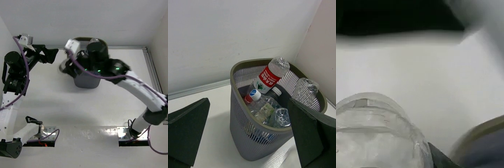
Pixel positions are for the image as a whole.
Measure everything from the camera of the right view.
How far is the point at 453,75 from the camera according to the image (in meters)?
0.688

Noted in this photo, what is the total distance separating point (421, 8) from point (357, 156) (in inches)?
3.11

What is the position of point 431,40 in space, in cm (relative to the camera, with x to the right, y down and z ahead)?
(2.6, -10.5, 72.1)

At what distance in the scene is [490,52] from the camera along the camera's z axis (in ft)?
2.469

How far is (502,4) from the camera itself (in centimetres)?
85.8

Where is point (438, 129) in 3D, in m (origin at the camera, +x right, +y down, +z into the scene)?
(0.037, 0.097, 0.612)

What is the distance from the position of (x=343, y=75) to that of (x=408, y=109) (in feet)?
0.525

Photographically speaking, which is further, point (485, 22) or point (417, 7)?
point (485, 22)

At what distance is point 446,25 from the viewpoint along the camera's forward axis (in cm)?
14.8

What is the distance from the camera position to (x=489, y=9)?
83.7 centimetres

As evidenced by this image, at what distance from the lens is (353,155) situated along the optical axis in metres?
0.092

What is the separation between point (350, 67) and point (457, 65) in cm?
25.2

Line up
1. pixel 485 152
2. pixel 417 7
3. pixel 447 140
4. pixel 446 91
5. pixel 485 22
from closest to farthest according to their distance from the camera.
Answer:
pixel 417 7 → pixel 485 152 → pixel 447 140 → pixel 446 91 → pixel 485 22

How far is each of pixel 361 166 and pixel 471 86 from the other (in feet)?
2.011

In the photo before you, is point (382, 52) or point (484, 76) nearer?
point (382, 52)

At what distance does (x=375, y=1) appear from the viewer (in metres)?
0.133

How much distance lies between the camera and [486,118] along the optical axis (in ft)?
2.153

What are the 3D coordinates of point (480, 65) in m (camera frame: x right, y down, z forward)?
(0.141, -0.042, 0.723)

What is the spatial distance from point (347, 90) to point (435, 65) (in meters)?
0.216

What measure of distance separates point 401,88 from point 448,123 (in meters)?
0.124

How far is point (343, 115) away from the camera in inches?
4.40

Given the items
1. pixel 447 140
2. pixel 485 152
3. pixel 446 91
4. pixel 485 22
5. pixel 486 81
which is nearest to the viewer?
pixel 485 152

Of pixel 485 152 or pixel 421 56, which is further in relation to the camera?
pixel 421 56
